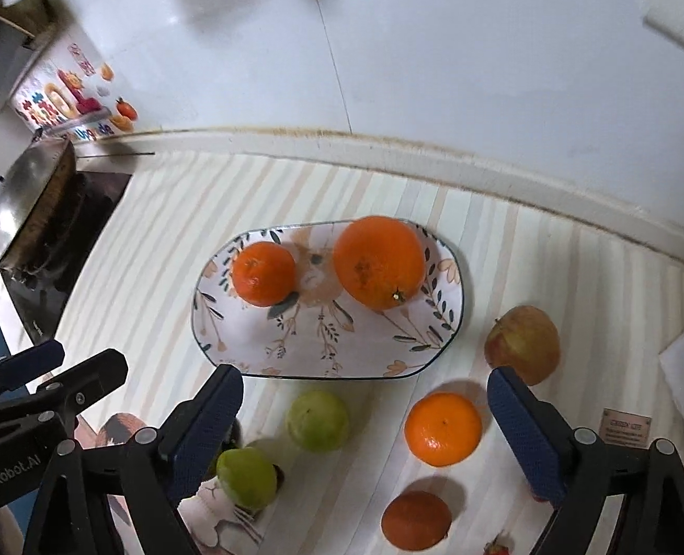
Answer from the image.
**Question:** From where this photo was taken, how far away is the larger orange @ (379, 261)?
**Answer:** 246 millimeters

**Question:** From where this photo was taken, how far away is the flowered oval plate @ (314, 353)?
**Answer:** 297 millimeters

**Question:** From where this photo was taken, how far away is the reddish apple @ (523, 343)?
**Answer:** 213 millimeters

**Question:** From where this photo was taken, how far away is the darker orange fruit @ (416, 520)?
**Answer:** 186 millimeters

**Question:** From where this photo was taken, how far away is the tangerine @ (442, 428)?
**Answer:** 214 millimeters

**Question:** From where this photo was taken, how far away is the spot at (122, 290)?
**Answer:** 401 millimeters

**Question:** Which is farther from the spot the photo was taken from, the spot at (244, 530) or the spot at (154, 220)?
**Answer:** the spot at (154, 220)

